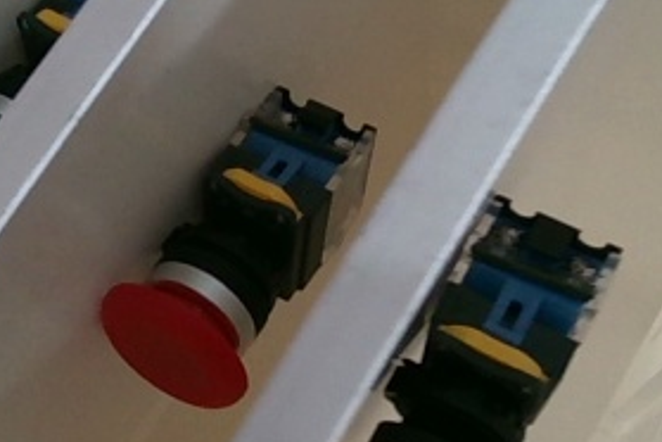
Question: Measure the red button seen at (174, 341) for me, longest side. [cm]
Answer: approximately 3.9 centimeters

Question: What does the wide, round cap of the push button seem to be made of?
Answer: Plastic, by the look of it.

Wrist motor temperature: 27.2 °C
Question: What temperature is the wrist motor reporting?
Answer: 27.2 °C

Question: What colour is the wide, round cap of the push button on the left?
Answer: The round cap is red.

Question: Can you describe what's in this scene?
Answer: A push button with a wide, round cap lies tilted between pale dividers, with a dark switch body attached behind it. A similar switch body sits in the next section on the right, and part of another dark item shows at the top left corner.

